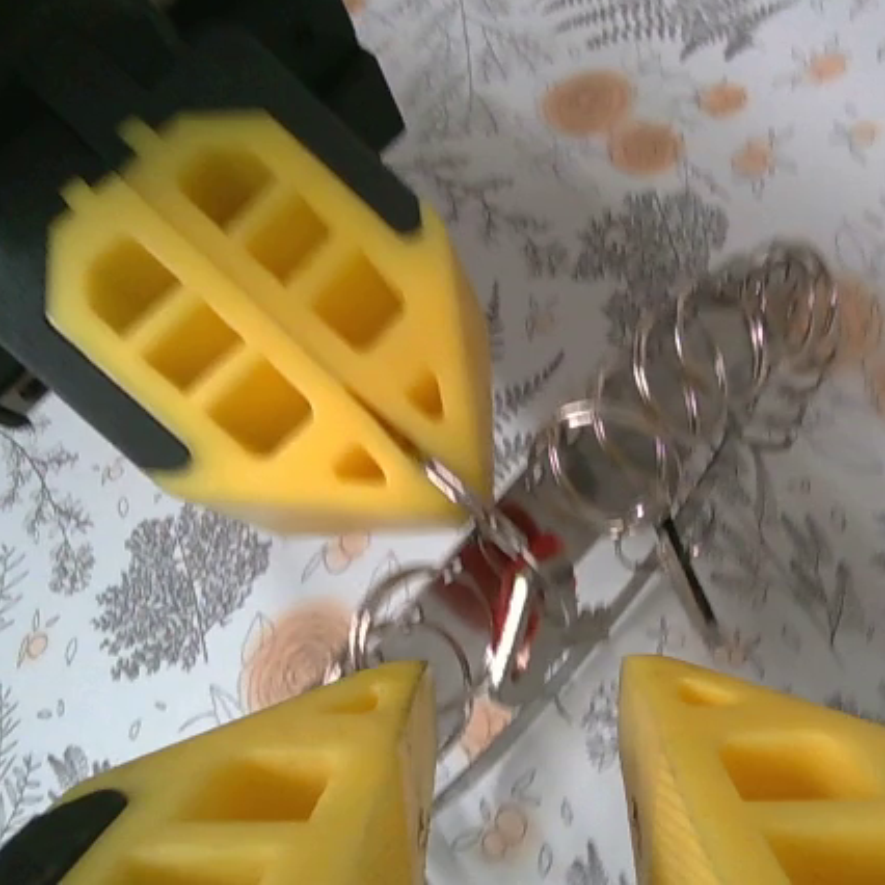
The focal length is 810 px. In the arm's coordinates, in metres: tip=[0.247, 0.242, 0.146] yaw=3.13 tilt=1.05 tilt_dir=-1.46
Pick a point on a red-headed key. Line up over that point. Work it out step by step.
Red-headed key: at (510, 607)
Spot straight below the gripper: (639, 824)
Offset right in the picture ~ -0.006 m
Offset up in the picture ~ 0.017 m
Picture right, in the arm's axes = (cos(yaw), sin(yaw)) = (cos(3.13), sin(3.13)) = (-1.000, 0.012)
Picture up, in the arm's axes = (-sin(yaw), cos(yaw)) = (-0.012, -1.000)
Move = offset right * picture right + offset up * picture up = -0.006 * (-1.000, 0.012) + 0.017 * (-0.012, -1.000) = (0.006, -0.017) m
New position = tip + move = (0.247, 0.242) + (0.006, -0.017) = (0.253, 0.225) m
Length of the move = sqrt(0.006**2 + (-0.017)**2) = 0.018 m
Lined up to begin with (within 0.02 m)? 0.018 < 0.02, so yes
